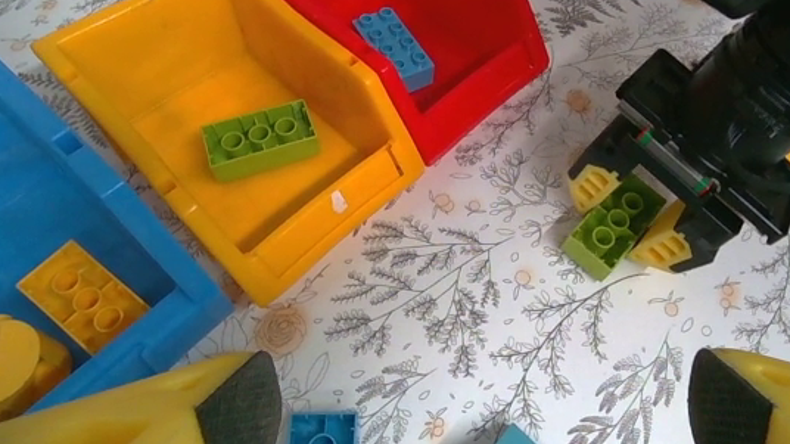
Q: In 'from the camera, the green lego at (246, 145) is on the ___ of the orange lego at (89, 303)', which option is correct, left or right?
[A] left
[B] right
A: [B]
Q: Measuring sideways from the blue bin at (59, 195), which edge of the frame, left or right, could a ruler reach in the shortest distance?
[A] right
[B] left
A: [B]
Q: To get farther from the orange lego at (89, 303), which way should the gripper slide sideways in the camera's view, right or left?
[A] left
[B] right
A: [B]
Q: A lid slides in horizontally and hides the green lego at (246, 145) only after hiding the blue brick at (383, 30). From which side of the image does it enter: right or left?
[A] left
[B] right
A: [B]
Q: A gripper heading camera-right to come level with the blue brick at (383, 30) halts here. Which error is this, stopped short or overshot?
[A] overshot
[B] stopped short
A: [A]
